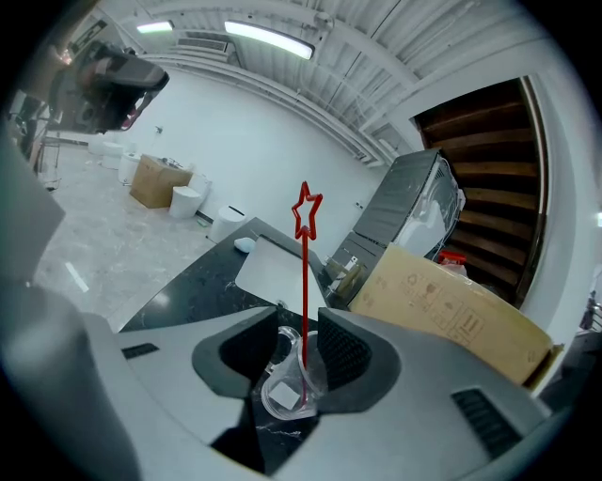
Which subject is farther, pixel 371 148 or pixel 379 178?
pixel 379 178

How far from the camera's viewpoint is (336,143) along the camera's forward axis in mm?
2359

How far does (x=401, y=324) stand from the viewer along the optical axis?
0.279 m

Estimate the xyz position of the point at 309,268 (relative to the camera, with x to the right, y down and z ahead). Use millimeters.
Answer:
(51, 150, 701)

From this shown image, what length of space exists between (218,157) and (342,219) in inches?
103.76

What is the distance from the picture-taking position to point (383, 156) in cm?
202.3

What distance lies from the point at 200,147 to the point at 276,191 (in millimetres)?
1696

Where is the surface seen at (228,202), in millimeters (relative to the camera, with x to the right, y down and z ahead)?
(-1308, -659, 2397)

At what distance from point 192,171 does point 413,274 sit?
3.213 m

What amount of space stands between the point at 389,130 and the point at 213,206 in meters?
3.199

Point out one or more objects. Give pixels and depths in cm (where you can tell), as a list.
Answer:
- black worktop (182, 293): 17.6 cm
- clear cup (283, 383)
- star stick (305, 271)

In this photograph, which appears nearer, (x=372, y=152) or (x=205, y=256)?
(x=205, y=256)

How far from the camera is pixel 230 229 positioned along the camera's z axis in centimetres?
203.5

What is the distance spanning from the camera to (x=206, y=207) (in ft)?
7.737

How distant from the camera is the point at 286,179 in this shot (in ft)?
8.003

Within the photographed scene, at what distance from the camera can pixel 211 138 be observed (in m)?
2.039

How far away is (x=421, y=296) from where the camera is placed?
0.267 metres

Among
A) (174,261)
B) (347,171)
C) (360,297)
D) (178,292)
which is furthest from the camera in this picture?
(347,171)
